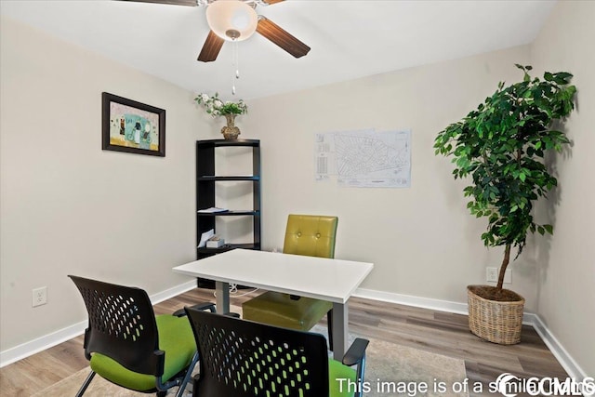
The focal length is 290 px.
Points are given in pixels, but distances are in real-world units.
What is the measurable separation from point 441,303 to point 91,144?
138 inches

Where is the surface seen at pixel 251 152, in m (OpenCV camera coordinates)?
(-0.60, -0.59, 3.80)

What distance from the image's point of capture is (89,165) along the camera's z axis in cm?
250

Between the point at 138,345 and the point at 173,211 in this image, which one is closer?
the point at 138,345

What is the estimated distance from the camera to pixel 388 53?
258cm

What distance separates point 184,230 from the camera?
346 cm

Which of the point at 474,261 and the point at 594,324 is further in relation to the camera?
the point at 474,261

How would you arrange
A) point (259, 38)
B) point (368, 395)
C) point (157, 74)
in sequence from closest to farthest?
point (368, 395)
point (259, 38)
point (157, 74)

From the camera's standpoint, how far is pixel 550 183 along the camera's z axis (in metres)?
1.96

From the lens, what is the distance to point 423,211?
286cm

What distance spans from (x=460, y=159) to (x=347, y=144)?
128cm

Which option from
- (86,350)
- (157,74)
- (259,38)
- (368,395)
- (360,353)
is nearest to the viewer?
(360,353)

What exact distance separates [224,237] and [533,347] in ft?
10.7

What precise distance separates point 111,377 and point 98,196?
181cm

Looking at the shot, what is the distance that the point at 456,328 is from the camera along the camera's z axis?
2439 millimetres

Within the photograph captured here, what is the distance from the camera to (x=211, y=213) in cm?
349

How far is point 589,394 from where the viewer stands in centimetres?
157

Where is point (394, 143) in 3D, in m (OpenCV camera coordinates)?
(0.99, -0.56, 2.97)

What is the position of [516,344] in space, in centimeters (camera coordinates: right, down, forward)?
(162, 108, 216)

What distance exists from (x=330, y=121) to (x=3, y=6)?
8.88 feet

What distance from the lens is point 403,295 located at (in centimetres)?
298

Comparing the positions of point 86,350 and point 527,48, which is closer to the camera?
point 86,350

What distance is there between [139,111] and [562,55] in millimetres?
3453
